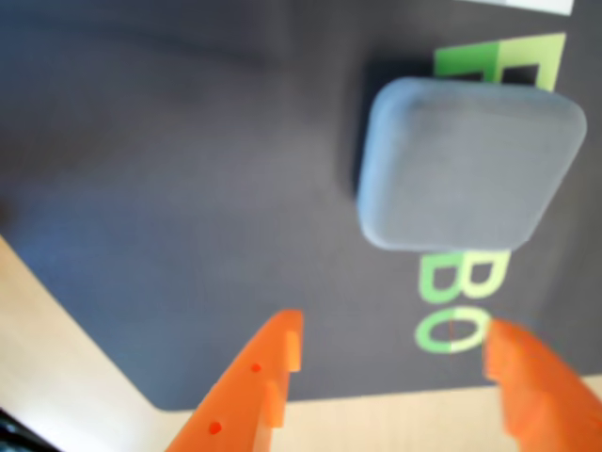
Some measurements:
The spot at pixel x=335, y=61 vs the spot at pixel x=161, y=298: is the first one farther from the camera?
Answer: no
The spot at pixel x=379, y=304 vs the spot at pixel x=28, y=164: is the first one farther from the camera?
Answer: yes
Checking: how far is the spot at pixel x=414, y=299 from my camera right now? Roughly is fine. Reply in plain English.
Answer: I'd estimate 177 millimeters.
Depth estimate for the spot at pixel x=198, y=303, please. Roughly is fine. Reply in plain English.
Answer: Somewhere near 174 millimeters.
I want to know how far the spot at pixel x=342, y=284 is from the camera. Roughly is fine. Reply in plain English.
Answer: 169 millimeters or so.
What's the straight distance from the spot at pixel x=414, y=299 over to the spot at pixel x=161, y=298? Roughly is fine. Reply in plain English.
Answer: Estimated: 190 millimeters.
